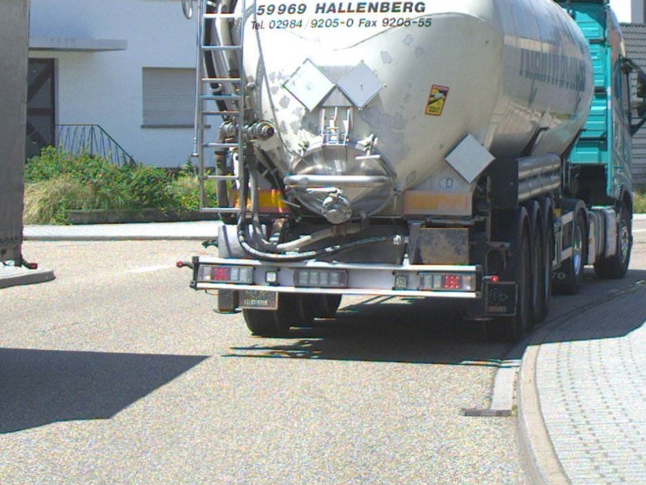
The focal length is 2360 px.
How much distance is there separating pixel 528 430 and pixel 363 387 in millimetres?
2633

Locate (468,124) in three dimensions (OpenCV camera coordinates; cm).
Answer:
(116, -94, 1889)

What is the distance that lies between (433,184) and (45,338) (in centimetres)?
376

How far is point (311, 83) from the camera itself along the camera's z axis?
18529mm

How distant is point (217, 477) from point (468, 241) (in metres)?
7.14

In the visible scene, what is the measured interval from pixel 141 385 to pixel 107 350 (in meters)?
2.72

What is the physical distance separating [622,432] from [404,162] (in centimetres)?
568

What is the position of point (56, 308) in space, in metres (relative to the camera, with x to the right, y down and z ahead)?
(-2.69, 0.67, 23.81)

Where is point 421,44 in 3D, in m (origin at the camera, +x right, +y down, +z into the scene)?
(0.76, -1.53, 18.50)

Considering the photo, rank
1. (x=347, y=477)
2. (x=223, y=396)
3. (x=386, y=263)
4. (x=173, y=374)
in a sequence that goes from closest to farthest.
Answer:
(x=347, y=477), (x=223, y=396), (x=173, y=374), (x=386, y=263)

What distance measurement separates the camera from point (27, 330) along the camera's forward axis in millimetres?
21234

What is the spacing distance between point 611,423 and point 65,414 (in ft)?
11.1

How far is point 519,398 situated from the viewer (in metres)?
16.6

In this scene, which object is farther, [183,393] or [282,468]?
[183,393]

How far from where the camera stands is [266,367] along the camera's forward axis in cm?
1846

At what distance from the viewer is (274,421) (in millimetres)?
14623

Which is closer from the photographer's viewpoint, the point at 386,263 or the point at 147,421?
the point at 147,421

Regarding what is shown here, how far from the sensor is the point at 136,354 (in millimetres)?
19198

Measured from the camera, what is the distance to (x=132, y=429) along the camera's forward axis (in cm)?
1398

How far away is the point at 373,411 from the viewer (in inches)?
603

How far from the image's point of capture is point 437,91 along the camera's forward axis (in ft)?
61.0

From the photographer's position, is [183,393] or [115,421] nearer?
[115,421]

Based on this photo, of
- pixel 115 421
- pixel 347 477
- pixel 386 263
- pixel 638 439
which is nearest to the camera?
pixel 347 477
